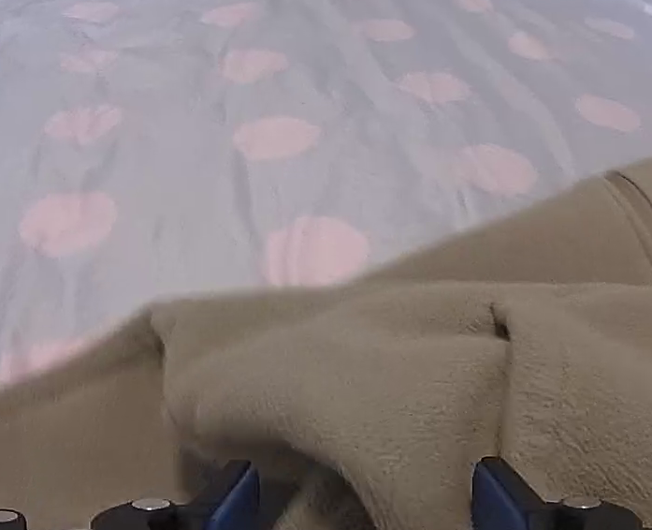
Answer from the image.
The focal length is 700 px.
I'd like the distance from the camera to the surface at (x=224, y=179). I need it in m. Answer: 0.514
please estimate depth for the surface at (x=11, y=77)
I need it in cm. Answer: 65.4
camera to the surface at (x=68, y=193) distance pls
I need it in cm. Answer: 49.7
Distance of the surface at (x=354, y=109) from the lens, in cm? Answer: 60.3
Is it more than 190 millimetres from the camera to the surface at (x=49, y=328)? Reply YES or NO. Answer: YES.
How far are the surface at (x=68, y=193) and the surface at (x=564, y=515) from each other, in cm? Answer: 47.2
